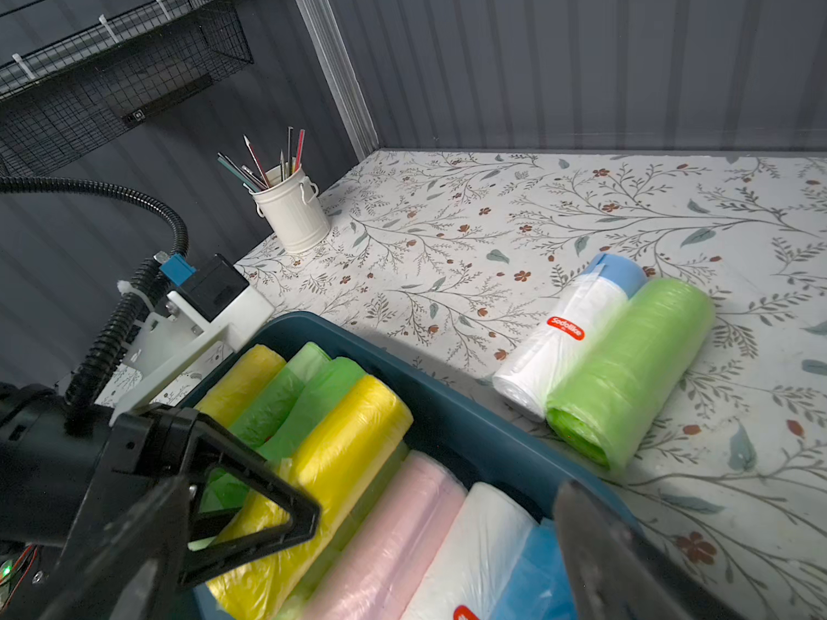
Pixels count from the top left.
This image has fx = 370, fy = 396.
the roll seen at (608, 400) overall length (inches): 5.4
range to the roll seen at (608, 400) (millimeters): 229
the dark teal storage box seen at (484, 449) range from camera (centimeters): 23.8
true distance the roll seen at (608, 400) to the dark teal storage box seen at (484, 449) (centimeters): 8.1
